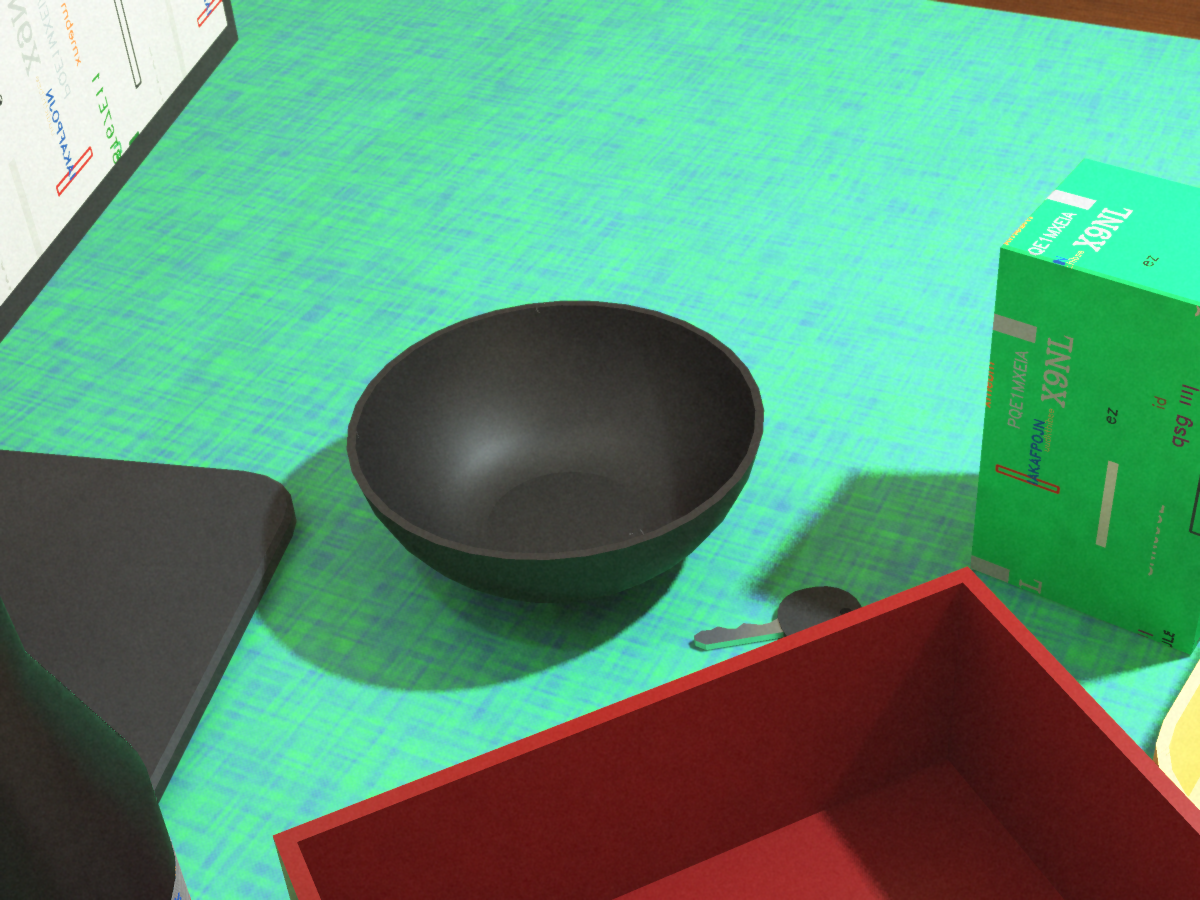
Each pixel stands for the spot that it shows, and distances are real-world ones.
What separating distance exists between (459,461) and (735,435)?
0.102 m

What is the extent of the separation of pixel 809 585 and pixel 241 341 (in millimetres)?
270

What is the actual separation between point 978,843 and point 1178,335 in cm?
15.4

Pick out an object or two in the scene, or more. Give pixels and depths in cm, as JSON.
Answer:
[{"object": "bowl", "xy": [557, 447], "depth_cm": 65.1}]

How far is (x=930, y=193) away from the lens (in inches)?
30.90

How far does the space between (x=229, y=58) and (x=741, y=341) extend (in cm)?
37.5

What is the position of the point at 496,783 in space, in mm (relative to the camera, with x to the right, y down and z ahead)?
(-26, 84, 449)

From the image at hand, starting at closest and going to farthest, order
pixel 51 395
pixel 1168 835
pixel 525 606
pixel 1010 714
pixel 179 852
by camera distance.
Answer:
pixel 1168 835, pixel 1010 714, pixel 179 852, pixel 525 606, pixel 51 395

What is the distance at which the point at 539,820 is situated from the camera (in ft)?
1.524

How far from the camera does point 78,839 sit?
0.339 meters

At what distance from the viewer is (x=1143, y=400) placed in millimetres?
516

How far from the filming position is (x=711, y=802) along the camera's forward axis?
0.492 m

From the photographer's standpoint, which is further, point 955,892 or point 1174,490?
point 1174,490

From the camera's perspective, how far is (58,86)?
1.978 ft

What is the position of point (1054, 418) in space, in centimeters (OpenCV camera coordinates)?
(13.8, -1.0, 54.0)

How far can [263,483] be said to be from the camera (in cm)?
64.0

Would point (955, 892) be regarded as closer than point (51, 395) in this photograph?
Yes

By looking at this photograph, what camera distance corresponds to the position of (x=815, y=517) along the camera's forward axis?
62.2 centimetres
